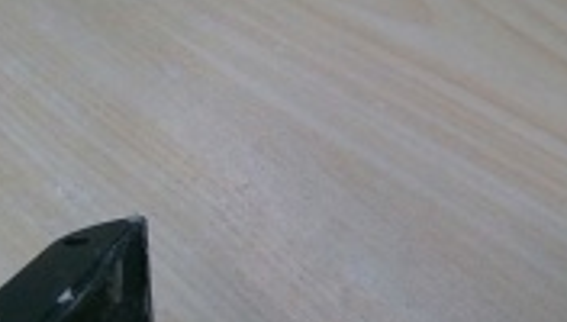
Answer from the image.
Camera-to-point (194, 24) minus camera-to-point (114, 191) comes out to 0.030 m.
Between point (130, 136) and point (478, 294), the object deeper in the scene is point (130, 136).
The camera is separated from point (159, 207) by 0.159 m.
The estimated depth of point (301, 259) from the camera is 0.149 m.
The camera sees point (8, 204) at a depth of 0.161 m.
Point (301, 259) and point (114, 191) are 0.045 m apart.
